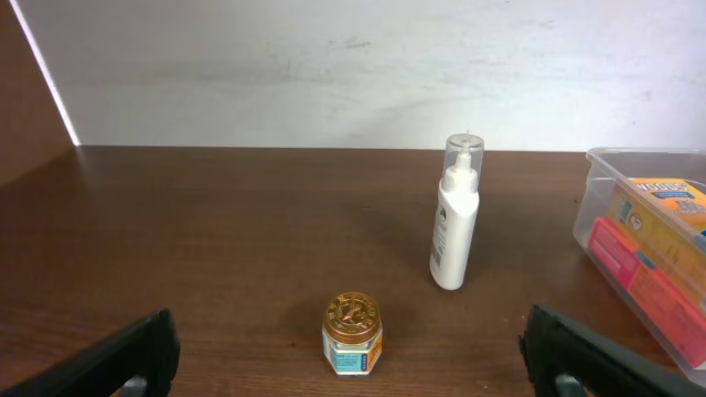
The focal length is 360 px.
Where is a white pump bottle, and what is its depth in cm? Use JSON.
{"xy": [455, 215], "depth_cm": 29.7}
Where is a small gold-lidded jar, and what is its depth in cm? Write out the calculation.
Pixel: (351, 332)
Endpoints: (352, 292), (352, 375)
Size in pixels = 375 - 292 = 83 px
Physical size ≈ 6.0 cm
Distance from the camera = focal length · physical size / size in pixels = 360 · 6.0 / 83 = 26.0 cm
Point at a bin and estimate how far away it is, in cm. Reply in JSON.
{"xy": [606, 182], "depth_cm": 35.6}
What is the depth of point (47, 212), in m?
0.468
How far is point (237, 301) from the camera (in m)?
0.331
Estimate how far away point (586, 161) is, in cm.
59.0
